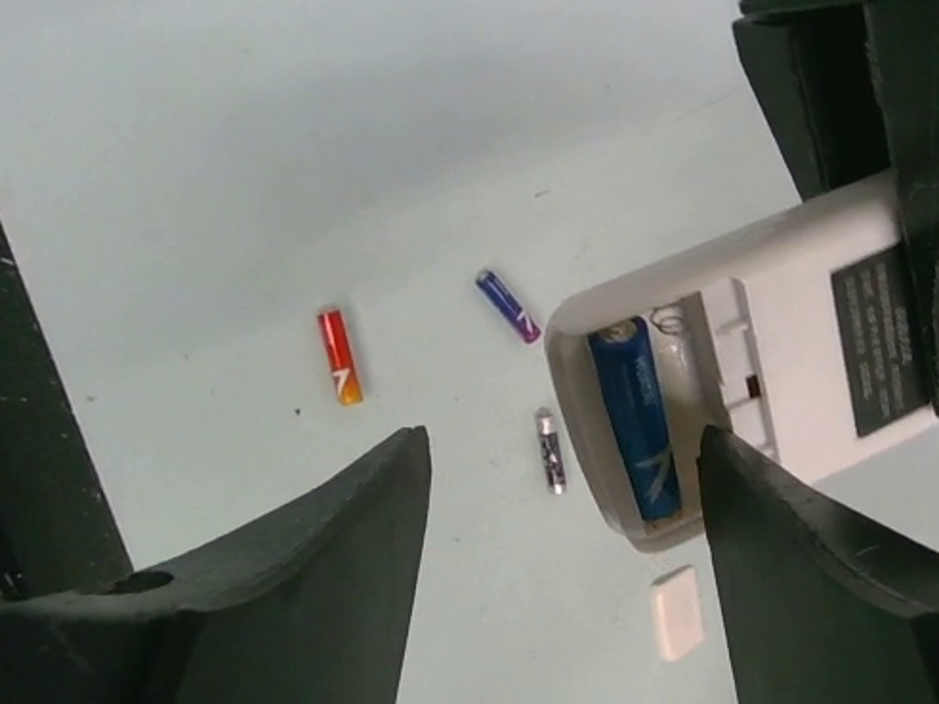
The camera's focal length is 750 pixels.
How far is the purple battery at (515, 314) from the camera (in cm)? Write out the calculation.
Actual span: about 4.5 cm
Edges: (481, 273), (536, 340)
Span in pixels = sqrt((536 - 481)^2 + (340 - 273)^2) = 87 px
Distance = focal length * actual span / span in pixels = 750 * 4.5 / 87 = 38.8 cm
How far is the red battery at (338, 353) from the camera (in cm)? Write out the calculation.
Actual span: about 4.3 cm
Edges: (328, 310), (351, 403)
Span in pixels = sqrt((351 - 328)^2 + (403 - 310)^2) = 96 px
Distance = focal length * actual span / span in pixels = 750 * 4.3 / 96 = 33.6 cm
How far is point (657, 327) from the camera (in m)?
0.127
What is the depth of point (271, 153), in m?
0.324
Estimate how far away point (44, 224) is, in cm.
27.9
